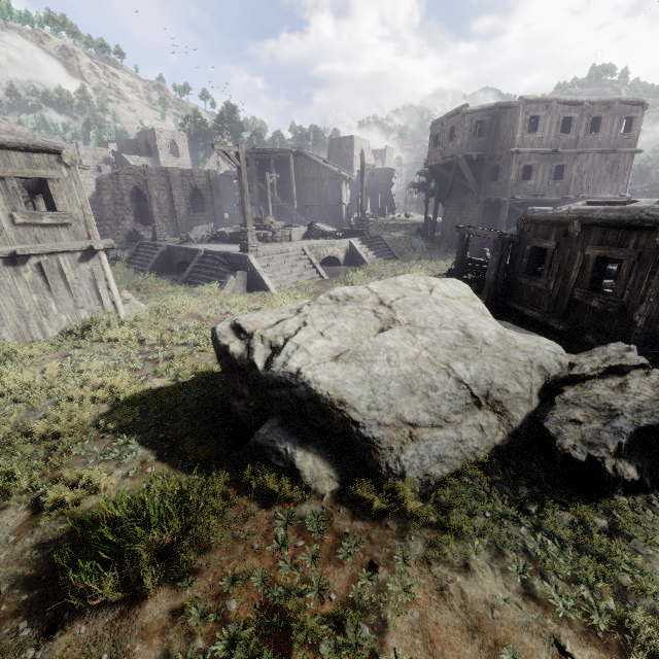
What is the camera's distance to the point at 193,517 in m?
4.01

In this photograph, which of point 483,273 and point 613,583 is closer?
point 613,583

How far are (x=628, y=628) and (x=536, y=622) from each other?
83cm

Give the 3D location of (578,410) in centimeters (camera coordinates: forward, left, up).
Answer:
(490, -370, -120)

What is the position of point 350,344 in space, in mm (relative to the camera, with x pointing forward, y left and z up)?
(5652, -362, -256)

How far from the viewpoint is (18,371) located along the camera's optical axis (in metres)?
7.72

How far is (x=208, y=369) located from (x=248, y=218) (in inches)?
408

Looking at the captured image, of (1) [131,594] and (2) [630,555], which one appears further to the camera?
(2) [630,555]

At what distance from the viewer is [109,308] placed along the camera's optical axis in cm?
1138

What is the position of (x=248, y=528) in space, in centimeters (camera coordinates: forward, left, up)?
(414, 102, -250)

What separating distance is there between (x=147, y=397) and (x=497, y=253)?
11.4m

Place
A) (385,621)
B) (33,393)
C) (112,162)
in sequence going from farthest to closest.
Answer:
(112,162) > (33,393) > (385,621)

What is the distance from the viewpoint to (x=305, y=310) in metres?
6.28

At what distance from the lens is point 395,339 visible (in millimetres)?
5699

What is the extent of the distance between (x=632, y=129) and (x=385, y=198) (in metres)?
30.8

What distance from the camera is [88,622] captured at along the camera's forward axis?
3240 mm

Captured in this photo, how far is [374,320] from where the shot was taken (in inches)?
244

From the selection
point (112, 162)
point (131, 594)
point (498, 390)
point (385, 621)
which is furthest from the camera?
point (112, 162)

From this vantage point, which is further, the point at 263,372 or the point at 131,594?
the point at 263,372

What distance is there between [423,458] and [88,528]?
4.51m

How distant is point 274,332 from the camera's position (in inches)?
220

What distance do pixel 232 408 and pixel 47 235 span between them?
8860 millimetres

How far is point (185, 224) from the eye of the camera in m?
38.8
